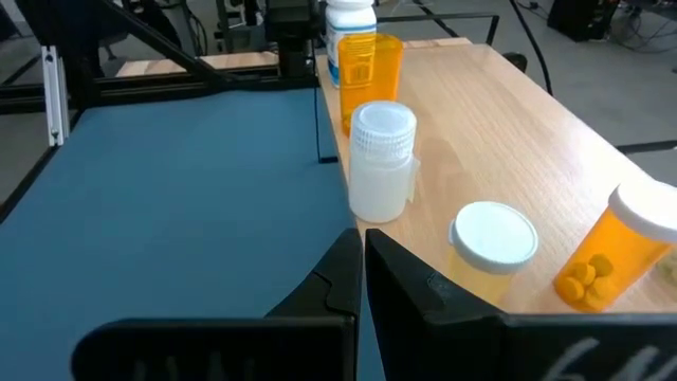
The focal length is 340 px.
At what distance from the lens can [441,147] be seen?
24.6 centimetres

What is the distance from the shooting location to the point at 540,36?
9.810 feet

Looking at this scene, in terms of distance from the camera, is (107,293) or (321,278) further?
(107,293)

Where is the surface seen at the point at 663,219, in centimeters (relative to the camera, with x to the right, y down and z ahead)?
(10.8, 1.1, 11.2)

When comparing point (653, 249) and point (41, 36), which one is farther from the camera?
point (41, 36)

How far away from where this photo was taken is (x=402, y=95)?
0.30 metres

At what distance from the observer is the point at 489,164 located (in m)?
0.23

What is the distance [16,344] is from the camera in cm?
29.0

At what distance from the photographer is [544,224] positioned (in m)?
0.19

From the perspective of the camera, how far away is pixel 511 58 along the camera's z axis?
619 mm

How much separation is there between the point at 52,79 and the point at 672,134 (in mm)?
2653

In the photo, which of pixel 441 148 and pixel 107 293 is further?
pixel 107 293

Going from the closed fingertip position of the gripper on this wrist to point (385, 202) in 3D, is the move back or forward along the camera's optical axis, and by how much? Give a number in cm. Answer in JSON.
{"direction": "forward", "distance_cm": 7.3}

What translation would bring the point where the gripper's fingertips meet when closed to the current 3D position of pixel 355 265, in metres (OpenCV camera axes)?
(-0.006, -0.001, -0.030)

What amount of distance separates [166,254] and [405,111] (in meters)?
0.30

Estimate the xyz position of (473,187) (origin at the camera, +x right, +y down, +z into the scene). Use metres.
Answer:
(0.086, 0.000, 0.214)

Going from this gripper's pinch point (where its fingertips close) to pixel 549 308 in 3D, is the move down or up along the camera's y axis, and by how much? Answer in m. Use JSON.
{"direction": "down", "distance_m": 0.036}

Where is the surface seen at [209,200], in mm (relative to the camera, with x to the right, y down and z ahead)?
(-152, 16, 416)

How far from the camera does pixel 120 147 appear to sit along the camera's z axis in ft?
1.63

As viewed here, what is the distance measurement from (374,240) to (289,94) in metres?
0.55

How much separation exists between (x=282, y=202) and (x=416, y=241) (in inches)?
9.92

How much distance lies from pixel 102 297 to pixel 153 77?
0.44 meters

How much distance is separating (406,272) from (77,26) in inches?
26.66

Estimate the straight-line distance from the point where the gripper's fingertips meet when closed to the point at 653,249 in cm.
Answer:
10.1

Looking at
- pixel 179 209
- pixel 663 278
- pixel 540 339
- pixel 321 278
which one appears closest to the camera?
pixel 540 339

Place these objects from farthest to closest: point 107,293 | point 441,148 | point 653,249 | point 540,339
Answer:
point 107,293 > point 441,148 > point 653,249 > point 540,339

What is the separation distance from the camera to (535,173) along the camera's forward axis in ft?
0.74
